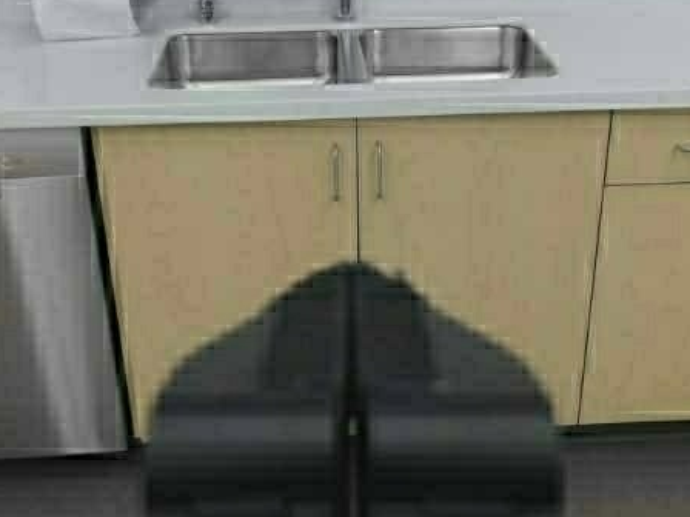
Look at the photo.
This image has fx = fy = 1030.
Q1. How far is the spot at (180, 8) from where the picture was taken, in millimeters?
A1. 2085 millimeters.

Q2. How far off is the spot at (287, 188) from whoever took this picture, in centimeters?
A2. 171.9 centimeters.

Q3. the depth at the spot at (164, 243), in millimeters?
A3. 1766 millimeters.

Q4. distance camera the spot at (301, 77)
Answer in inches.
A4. 80.5 inches.

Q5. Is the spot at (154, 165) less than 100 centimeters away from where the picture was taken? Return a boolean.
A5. False

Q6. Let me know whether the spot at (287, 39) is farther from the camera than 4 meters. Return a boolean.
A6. False

